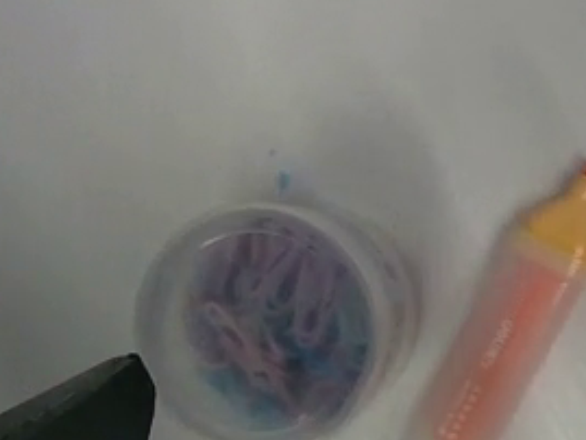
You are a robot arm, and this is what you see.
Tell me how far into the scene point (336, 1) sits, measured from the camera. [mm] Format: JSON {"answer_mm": 252}
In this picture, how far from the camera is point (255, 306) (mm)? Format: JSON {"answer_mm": 213}
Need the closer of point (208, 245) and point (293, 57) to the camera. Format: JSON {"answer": "point (208, 245)"}
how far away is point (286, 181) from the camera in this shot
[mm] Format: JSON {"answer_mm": 256}
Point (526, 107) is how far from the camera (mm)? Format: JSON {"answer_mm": 234}
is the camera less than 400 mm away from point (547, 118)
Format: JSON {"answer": true}
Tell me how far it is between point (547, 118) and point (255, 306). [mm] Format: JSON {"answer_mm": 95}
